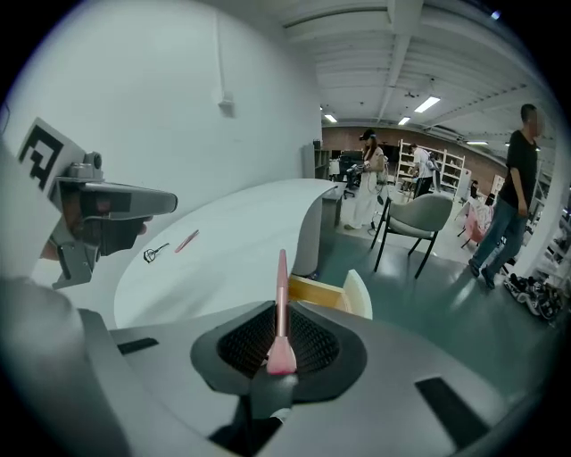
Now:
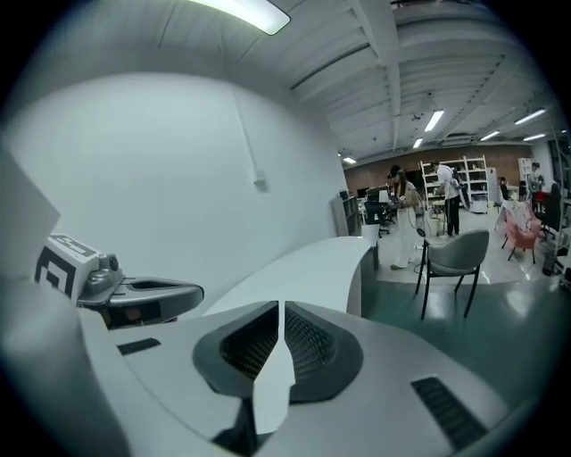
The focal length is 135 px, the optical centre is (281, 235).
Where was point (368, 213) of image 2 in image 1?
[338, 174]
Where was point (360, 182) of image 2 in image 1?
[337, 143]
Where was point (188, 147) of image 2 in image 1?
[154, 62]
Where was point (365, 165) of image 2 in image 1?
[345, 127]
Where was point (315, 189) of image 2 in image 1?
[287, 130]
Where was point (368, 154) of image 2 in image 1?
[351, 117]
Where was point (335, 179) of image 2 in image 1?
[312, 127]
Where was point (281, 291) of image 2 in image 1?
[236, 213]
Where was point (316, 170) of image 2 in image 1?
[292, 111]
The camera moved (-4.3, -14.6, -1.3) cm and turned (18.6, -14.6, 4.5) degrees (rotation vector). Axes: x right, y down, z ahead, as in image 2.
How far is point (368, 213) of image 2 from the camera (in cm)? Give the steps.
Same point in image 1: (338, 174)
Lens distortion: too large to triangulate
Estimated depth ~ 321.8 cm
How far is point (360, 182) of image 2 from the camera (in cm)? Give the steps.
Same point in image 1: (337, 143)
Lens distortion: too large to triangulate
Estimated depth ~ 451.4 cm
